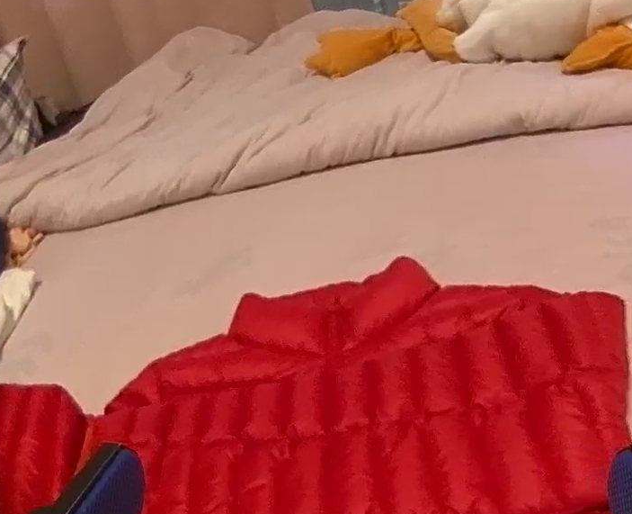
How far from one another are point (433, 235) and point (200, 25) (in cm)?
119.3

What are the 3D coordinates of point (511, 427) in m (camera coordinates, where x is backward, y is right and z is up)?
(-0.316, 0.119, -0.105)

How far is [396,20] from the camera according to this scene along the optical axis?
1.278 metres

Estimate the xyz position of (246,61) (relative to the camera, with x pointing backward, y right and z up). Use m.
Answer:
(-1.318, -0.179, 0.484)

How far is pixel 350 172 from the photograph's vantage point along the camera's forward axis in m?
0.796

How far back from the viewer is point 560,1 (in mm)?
723

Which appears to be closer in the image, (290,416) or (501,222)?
(290,416)

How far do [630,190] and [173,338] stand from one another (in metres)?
0.538

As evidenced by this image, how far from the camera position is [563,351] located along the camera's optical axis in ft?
1.099

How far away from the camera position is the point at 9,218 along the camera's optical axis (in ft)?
3.114

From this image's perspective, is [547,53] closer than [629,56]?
No

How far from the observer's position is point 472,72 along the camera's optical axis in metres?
0.813

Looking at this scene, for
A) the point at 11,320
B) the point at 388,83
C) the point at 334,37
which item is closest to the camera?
the point at 11,320

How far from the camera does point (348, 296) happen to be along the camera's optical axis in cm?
50.7

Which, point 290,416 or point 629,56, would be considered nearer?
point 290,416

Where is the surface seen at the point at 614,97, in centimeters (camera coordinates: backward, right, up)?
(-68.2, 41.5, 23.3)

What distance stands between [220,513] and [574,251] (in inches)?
15.74

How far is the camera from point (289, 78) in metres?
1.081

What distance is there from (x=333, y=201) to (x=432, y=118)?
0.616ft

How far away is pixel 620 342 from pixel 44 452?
17.26 inches

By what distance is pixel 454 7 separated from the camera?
864 mm

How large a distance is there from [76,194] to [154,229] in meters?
0.210

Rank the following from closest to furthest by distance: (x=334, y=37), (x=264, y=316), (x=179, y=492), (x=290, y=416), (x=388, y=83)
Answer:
1. (x=179, y=492)
2. (x=290, y=416)
3. (x=264, y=316)
4. (x=388, y=83)
5. (x=334, y=37)
